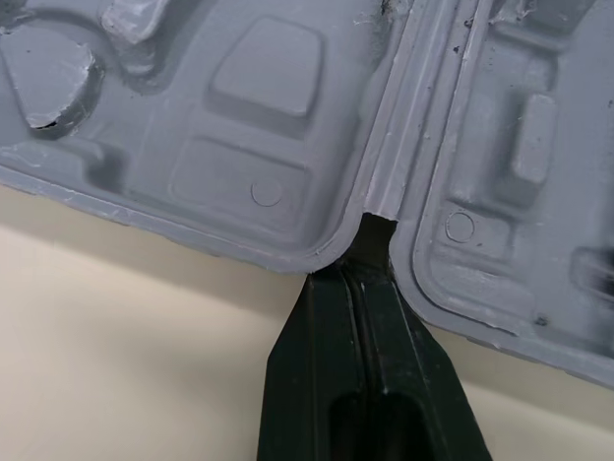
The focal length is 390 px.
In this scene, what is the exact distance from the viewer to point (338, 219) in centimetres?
8.4

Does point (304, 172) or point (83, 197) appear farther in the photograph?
point (304, 172)

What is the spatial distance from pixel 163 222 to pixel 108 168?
0.026 metres

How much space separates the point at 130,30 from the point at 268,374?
88 mm

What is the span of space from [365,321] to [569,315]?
61 millimetres

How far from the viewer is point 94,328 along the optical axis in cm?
9.7

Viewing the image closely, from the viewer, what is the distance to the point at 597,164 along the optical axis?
105 millimetres

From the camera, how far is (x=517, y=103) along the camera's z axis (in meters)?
0.105

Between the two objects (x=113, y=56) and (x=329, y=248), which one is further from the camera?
(x=113, y=56)

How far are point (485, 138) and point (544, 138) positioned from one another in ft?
0.046

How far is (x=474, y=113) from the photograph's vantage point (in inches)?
4.12

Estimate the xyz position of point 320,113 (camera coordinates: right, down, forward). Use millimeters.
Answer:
(4, -32, 105)

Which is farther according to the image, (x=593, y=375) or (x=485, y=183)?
(x=485, y=183)

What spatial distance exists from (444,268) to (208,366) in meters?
0.061

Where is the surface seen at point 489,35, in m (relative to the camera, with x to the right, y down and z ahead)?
(0.053, -0.057, 0.111)

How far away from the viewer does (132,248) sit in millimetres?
101

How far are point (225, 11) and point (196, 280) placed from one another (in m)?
0.077

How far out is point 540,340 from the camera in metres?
0.077

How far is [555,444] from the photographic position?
0.094 meters

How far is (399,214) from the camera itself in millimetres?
82

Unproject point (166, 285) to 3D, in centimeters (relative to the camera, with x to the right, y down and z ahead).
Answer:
(-3.6, 1.4, 10.0)
